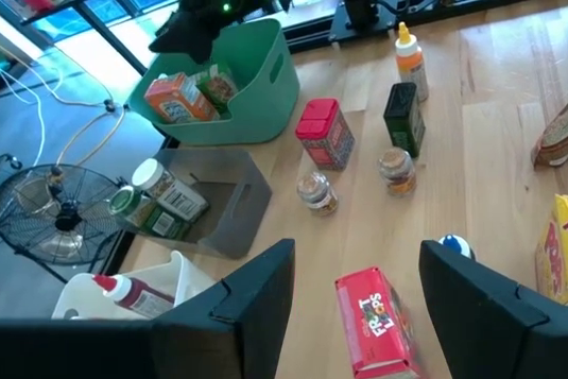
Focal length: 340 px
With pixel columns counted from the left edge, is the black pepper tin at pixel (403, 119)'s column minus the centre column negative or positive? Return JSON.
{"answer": "positive"}

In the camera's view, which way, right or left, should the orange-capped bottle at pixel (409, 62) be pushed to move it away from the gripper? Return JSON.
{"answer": "right"}

